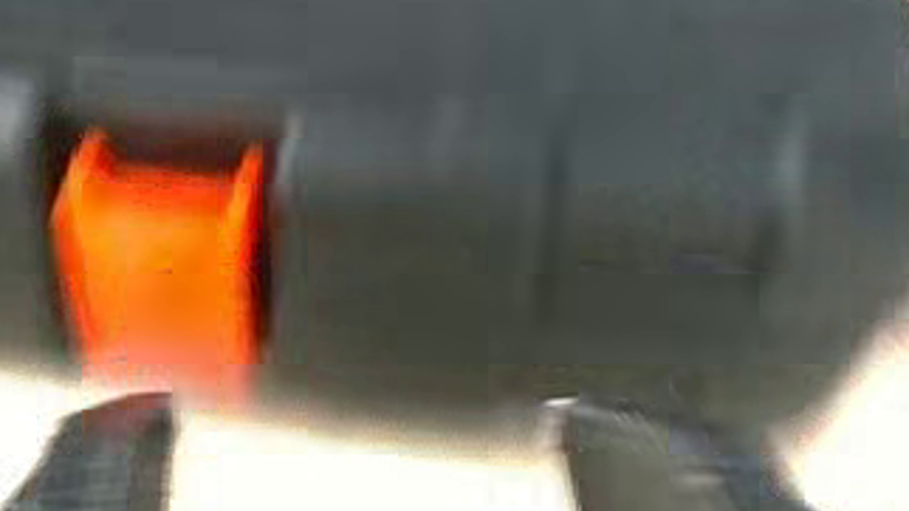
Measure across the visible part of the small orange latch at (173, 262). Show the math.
Actual size ≈ 2.9 cm
Opposite edges: (57, 250), (259, 271)
Size in the image = sqrt((259 - 57)^2 + (271 - 250)^2) = 203 px
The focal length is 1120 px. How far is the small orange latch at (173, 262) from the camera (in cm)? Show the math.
Depth = focal length * actual size / size in the image = 1120 * 2.9 / 203 = 16.0 cm
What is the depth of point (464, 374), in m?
0.158
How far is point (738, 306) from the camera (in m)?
0.147
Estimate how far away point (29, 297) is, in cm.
16.3
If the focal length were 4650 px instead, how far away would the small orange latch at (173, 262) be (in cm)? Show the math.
Depth = focal length * actual size / size in the image = 4650 * 2.9 / 203 = 66.4 cm
